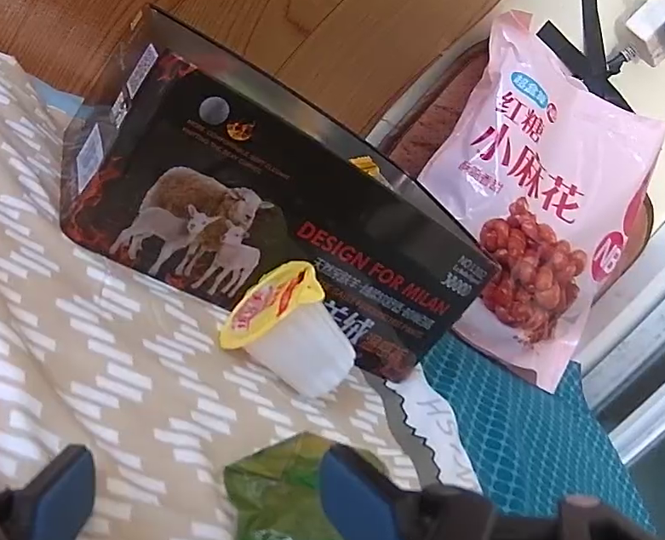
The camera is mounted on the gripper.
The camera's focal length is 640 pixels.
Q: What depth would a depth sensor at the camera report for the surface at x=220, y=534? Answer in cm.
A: Approximately 16.8 centimeters.
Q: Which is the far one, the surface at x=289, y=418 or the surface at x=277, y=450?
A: I'd go with the surface at x=289, y=418.
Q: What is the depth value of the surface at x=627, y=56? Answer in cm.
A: Somewhere near 52.0 centimeters.
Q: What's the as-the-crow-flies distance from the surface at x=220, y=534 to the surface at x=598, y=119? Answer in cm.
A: Estimated: 43.9 centimeters.
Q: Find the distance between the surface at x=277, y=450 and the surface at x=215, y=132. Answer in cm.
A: It's about 11.6 centimeters.
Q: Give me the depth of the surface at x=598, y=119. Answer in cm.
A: About 47.3 centimeters from the camera.
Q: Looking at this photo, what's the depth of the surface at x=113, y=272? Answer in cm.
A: It's about 23.3 centimeters away.
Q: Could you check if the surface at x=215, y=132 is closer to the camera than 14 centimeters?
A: No
